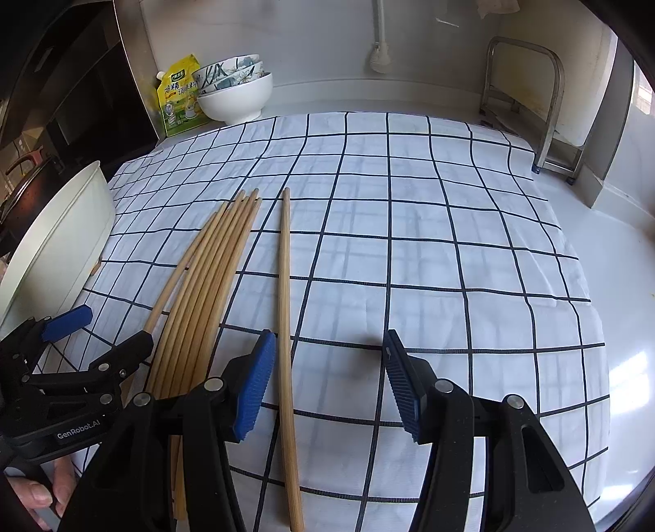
* **farther object (the spot at x=173, y=253 | the spot at x=249, y=482):** spot at x=173, y=253
* **camera range to the spot at x=122, y=226 (centimeters):** 22.6
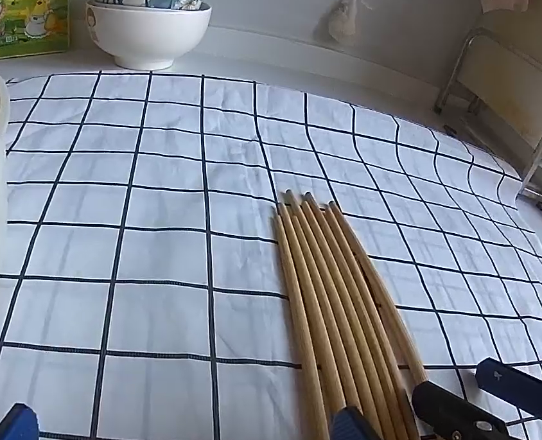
* **farther object (the spot at x=393, y=107 | the spot at x=113, y=177):** spot at x=393, y=107
* **camera range to the spot at x=120, y=23 (centimeters):** 33.0
